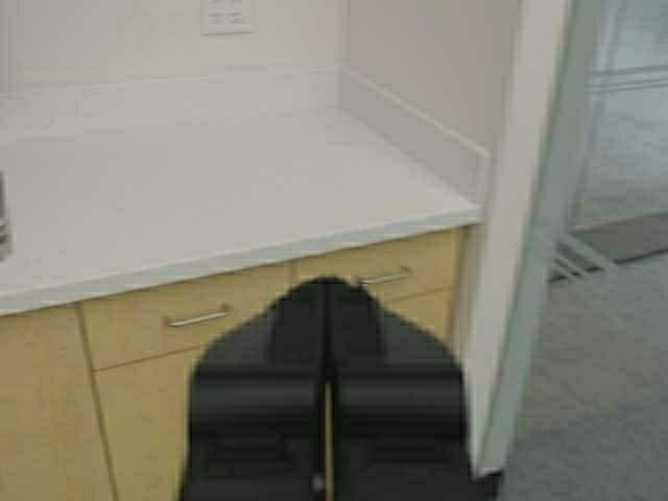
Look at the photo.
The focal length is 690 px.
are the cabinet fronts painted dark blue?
No, they're light tan wood.
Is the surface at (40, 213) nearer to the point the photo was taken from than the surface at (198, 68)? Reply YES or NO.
YES
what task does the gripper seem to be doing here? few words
Unclear, maybe approaching a drawer or cabinet
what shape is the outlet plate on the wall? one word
Rectangular
